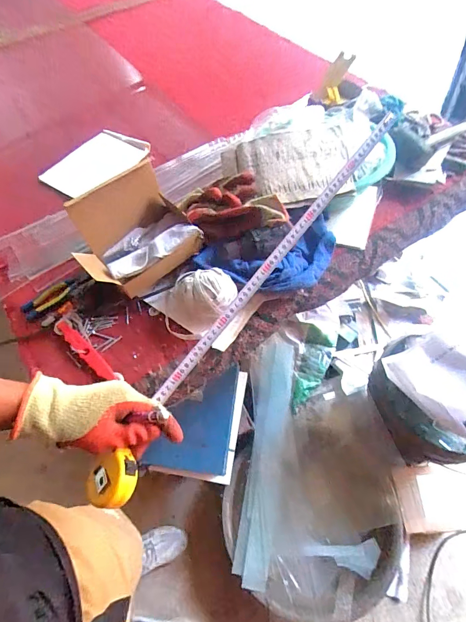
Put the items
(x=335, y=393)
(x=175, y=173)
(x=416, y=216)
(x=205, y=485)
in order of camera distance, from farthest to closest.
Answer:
(x=335, y=393) → (x=205, y=485) → (x=175, y=173) → (x=416, y=216)

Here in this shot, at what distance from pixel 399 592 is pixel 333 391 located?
0.66 meters

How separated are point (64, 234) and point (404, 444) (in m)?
1.13

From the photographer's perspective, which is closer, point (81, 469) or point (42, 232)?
point (42, 232)

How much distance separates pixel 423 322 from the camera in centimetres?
155.8

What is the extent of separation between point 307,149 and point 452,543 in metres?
1.34

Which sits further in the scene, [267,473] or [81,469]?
[81,469]

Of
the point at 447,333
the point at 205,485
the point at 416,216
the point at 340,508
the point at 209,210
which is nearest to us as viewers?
the point at 209,210

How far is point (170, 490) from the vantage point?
1.26m

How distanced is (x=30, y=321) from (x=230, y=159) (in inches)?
21.77

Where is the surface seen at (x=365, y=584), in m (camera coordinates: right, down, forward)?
(0.385, 0.794, 1.008)

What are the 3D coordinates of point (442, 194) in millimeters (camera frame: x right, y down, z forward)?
(513, -285, 851)

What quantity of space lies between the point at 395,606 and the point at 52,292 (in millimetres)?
1366

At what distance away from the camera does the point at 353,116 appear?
0.83m

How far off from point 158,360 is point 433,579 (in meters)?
1.21

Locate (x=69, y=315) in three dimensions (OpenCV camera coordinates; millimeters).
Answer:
(-327, 8, 693)

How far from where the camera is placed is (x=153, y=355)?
0.67 m

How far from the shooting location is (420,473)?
1.21 meters

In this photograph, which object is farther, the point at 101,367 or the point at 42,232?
the point at 42,232

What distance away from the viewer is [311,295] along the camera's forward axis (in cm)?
73.3

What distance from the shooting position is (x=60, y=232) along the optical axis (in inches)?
32.66

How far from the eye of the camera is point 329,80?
1.01 meters

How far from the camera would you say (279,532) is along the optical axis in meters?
1.11
